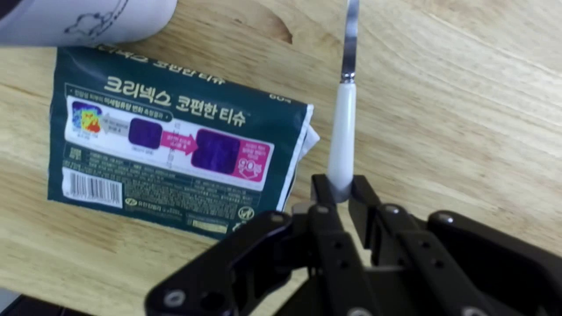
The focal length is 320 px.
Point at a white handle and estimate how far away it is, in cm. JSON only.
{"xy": [342, 145], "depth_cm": 15.8}
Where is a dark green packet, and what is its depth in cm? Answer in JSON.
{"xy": [178, 143], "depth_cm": 20.2}
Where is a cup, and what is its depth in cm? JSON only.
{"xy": [40, 22], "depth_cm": 10.2}
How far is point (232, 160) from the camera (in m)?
0.207
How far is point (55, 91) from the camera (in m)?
0.197
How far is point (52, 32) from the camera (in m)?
0.116
